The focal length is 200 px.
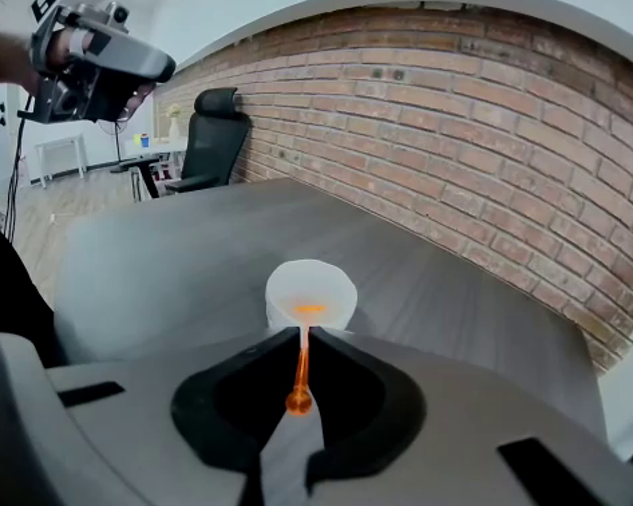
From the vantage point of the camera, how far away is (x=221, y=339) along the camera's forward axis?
0.230 m

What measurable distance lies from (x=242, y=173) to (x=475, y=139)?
1064mm

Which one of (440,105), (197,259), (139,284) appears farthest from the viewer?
(440,105)

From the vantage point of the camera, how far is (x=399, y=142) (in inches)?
20.09

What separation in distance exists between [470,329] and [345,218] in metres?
0.408

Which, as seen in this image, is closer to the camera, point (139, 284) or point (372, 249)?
point (139, 284)

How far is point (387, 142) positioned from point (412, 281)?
0.409 meters

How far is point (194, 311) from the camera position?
0.822 feet

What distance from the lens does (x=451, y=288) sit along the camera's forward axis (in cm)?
39.1

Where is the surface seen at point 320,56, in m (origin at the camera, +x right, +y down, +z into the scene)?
(0.020, -0.685, 0.528)

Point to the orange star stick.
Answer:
(303, 374)

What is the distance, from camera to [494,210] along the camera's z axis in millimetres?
412

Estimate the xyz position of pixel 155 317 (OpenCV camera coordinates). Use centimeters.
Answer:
(-21.2, 9.1, 22.5)

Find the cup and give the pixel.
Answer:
(312, 293)

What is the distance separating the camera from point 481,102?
336 mm

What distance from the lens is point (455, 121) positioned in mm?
395

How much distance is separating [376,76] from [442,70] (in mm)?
192

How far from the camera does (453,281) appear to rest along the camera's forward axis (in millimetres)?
411
